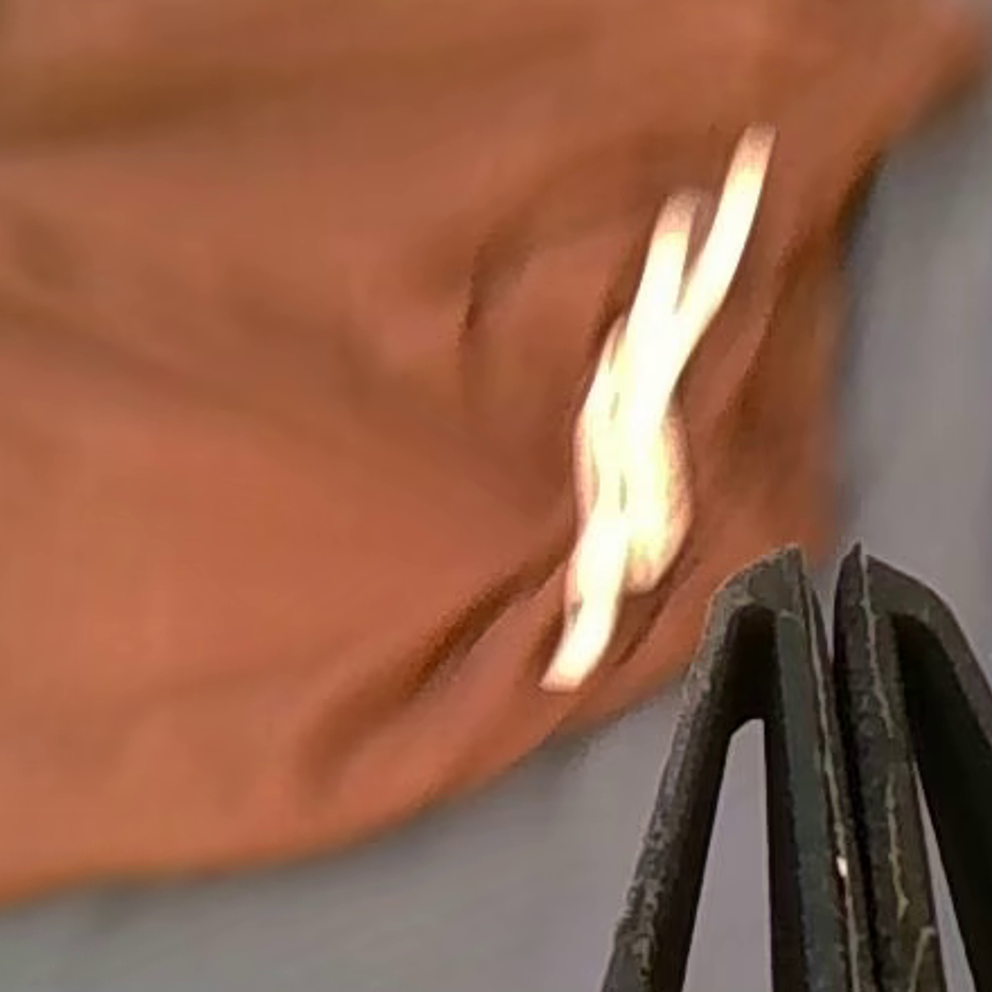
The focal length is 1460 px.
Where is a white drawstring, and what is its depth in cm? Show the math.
Location: (625, 445)
Endpoints: (587, 678), (694, 194)
Size in the image = sqrt((694 - 587)^2 + (678 - 194)^2) = 496 px
Actual size: about 14.9 cm
Distance from the camera = focal length * actual size / size in the image = 1460 * 14.9 / 496 = 43.9 cm
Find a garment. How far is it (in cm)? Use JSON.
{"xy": [23, 445], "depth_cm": 48.3}
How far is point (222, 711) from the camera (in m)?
0.42
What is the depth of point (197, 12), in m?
0.53
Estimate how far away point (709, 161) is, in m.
0.44
